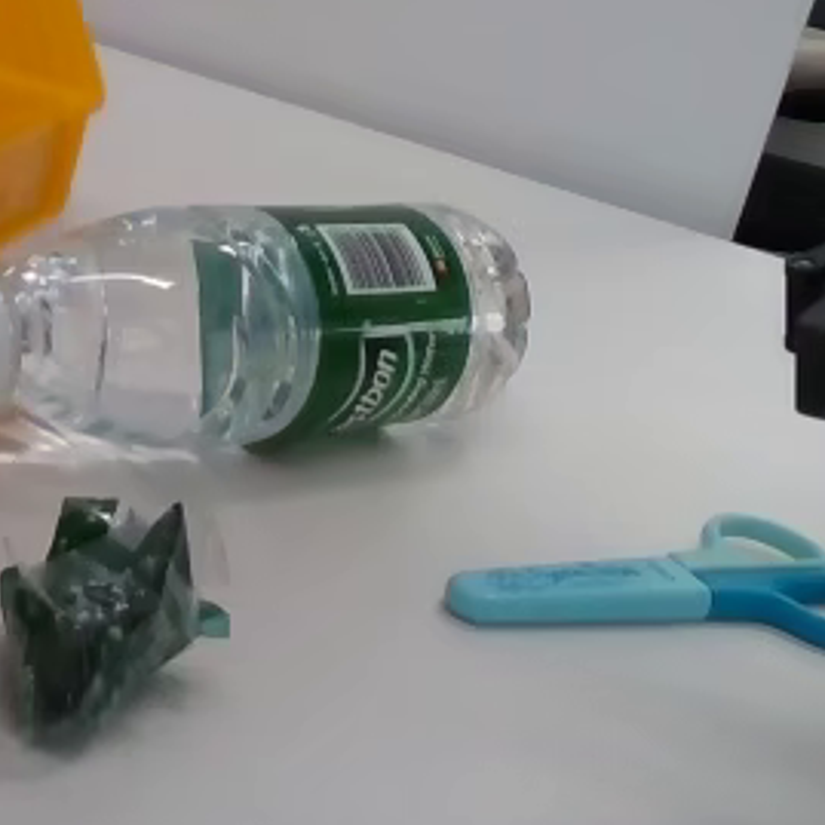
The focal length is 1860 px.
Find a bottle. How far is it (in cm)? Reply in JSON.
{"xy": [262, 329], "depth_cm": 43.9}
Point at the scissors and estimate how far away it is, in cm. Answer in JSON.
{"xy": [752, 568], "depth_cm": 45.9}
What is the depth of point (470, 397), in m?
0.489
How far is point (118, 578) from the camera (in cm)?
34.0
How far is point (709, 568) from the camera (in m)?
0.452
